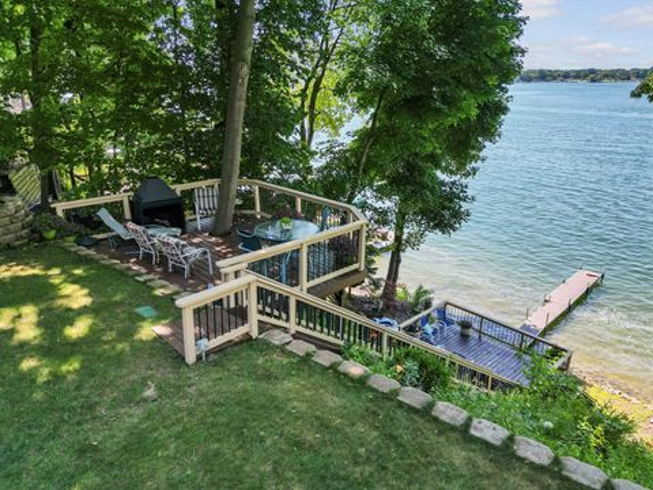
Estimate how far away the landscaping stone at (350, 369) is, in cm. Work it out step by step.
Edge pixels: (340, 363), (367, 376)
Real size ≈ 33.2 cm
Apparent size = √((367 − 340)² + (376 − 363)²) = 30 px
Focal length ≈ 470 px
Distance = focal length × real size / apparent size = 470 × 33.2 / 30 = 520.1 cm
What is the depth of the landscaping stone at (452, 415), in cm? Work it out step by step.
Edge pixels: (433, 406), (466, 421)
Real size ≈ 34.8 cm
Apparent size = √((466 − 433)² + (421 − 406)²) = 36 px
Distance = focal length × real size / apparent size = 470 × 34.8 / 36 = 454.3 cm
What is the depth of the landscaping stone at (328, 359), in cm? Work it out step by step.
Edge pixels: (314, 353), (339, 363)
Real size ≈ 31.0 cm
Apparent size = √((339 − 314)² + (363 − 353)²) = 27 px
Distance = focal length × real size / apparent size = 470 × 31.0 / 27 = 539.6 cm
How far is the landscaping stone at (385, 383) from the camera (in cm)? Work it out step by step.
Edge pixels: (368, 378), (398, 390)
Real size ≈ 34.1 cm
Apparent size = √((398 − 368)² + (390 − 378)²) = 32 px
Distance = focal length × real size / apparent size = 470 × 34.1 / 32 = 500.8 cm
